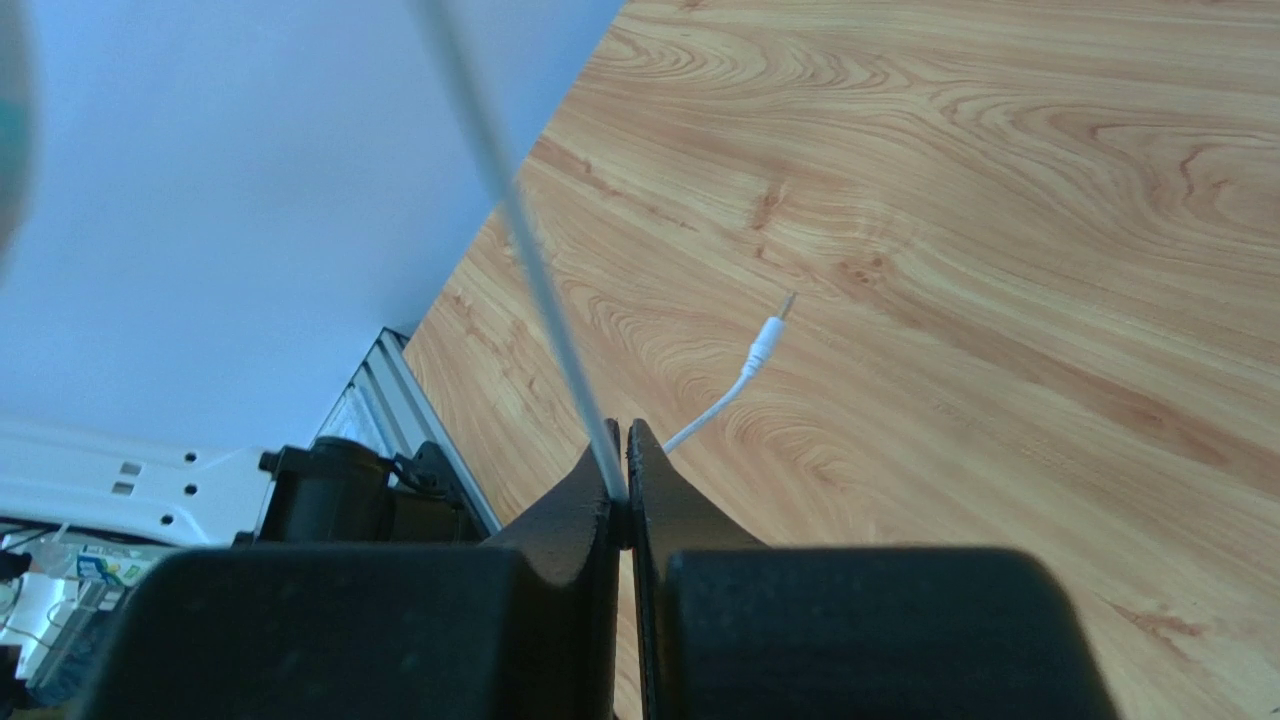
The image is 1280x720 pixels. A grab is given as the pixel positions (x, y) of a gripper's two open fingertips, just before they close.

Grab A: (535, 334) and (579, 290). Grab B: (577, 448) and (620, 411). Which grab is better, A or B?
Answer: A

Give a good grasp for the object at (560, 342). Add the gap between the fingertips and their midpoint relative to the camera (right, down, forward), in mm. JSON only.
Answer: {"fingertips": [[537, 316], [570, 283]], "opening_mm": 40, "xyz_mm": [-61, -45, 508]}

